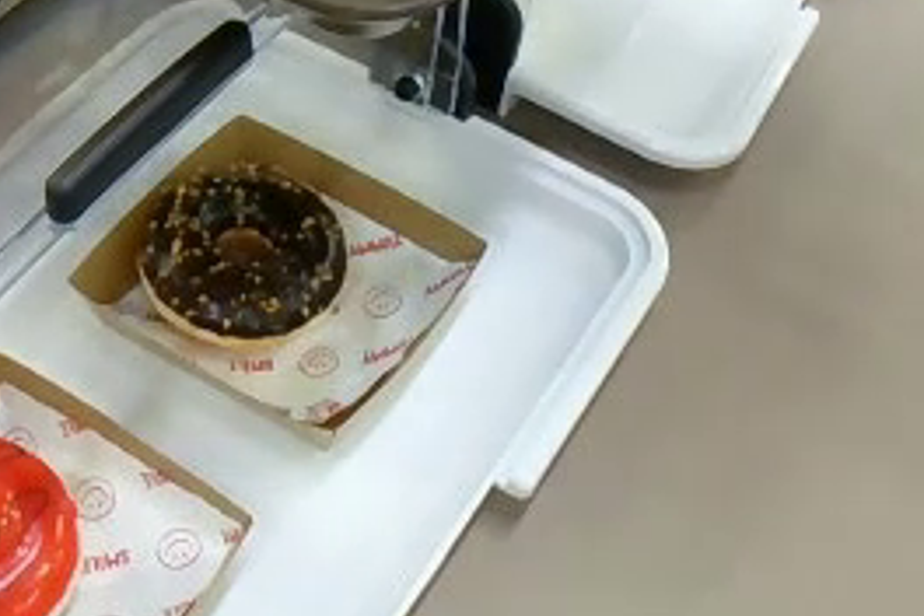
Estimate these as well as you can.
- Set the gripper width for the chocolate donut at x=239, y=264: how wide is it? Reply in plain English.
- Side to side, the width of the chocolate donut at x=239, y=264 is about 89 mm.
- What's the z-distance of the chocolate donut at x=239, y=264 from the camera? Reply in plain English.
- The distance from the camera to the chocolate donut at x=239, y=264 is 547 mm.
